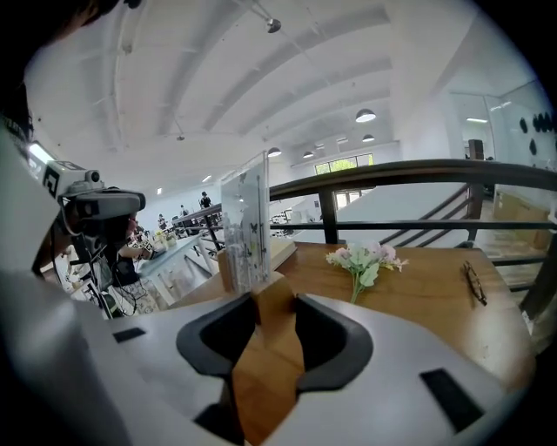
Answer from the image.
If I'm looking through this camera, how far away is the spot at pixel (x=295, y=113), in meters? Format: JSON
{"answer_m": 3.75}

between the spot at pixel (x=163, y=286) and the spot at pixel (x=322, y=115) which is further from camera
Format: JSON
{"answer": "spot at pixel (x=322, y=115)"}

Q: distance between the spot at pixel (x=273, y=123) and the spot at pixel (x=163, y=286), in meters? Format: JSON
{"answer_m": 5.51}

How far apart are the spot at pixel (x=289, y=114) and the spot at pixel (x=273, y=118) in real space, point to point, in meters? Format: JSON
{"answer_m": 0.57}

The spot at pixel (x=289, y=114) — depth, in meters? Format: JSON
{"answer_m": 3.75}

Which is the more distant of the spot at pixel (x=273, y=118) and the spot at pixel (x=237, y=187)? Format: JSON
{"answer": "spot at pixel (x=273, y=118)"}

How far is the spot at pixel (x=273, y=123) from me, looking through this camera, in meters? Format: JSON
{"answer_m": 4.13}

